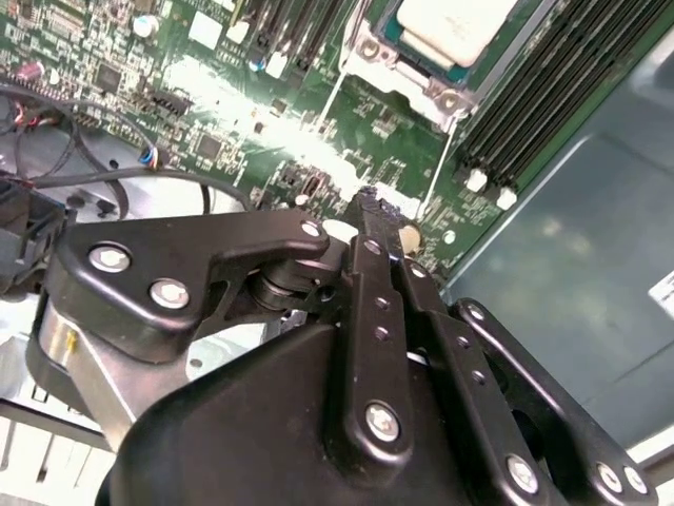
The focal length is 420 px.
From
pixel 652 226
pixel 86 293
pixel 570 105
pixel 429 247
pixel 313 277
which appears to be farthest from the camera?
pixel 429 247

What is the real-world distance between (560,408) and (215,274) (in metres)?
0.084

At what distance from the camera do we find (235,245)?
0.303 ft

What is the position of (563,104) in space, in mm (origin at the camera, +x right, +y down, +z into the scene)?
(115, -73, 207)

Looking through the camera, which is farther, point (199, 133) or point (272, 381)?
point (199, 133)

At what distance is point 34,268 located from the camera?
0.682 ft

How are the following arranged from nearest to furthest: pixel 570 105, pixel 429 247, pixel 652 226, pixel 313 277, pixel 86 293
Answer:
1. pixel 86 293
2. pixel 313 277
3. pixel 652 226
4. pixel 570 105
5. pixel 429 247

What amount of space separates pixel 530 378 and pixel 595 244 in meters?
0.103

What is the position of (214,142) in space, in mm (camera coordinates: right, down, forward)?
(-66, -59, 227)

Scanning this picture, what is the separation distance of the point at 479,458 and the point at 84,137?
25.9cm

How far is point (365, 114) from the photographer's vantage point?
216mm

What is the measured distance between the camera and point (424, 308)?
0.109 metres

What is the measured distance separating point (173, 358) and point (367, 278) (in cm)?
4.8

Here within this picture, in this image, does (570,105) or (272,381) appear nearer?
(272,381)

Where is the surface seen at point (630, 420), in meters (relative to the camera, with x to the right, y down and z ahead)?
(0.089, 0.051, 0.125)

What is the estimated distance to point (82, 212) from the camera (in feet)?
0.855

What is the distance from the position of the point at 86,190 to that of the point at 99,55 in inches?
3.59

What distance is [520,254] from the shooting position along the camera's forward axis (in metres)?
0.215

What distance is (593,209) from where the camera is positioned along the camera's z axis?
0.609ft

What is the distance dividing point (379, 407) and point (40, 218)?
190 mm

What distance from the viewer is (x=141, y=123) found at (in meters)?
0.223

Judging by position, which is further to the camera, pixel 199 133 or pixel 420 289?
pixel 199 133

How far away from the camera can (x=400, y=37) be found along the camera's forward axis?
0.190 metres
